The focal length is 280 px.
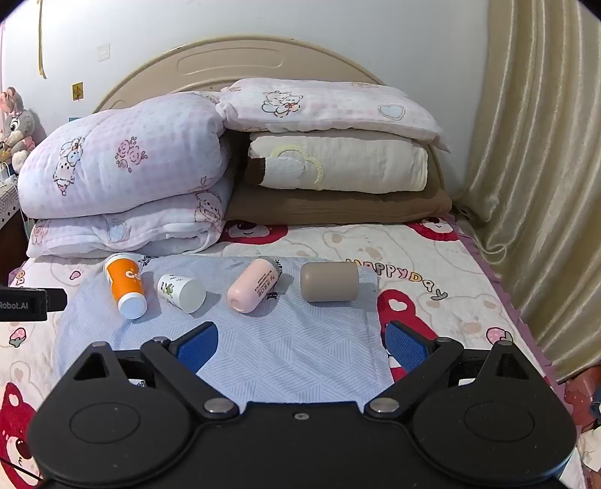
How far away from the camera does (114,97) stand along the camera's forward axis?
32.20 inches

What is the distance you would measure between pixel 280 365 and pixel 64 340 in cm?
46.5

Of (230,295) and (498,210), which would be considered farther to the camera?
(498,210)

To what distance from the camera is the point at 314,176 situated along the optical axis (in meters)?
0.68

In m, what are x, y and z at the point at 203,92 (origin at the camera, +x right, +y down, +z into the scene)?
(-0.278, -0.486, 0.665)

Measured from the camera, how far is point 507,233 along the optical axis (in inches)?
35.72

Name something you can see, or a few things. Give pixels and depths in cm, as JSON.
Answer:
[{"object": "brown cup", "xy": [329, 281], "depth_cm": 51.0}, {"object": "pink cup", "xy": [253, 285], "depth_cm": 50.5}, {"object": "orange cup", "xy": [125, 287], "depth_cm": 46.9}]

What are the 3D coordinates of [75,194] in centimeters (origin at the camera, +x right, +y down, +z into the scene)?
(-54.9, -16.6, 50.6)

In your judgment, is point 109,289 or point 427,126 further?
point 427,126

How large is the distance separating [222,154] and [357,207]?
384 mm

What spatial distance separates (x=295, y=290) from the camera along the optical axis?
0.57 m

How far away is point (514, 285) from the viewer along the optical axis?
80.5 cm

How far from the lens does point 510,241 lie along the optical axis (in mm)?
897

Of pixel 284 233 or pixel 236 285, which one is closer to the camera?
pixel 236 285

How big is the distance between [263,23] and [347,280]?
97.8cm

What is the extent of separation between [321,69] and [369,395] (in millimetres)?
1024

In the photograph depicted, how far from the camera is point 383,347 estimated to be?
492 mm

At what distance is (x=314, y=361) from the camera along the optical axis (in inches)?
17.46
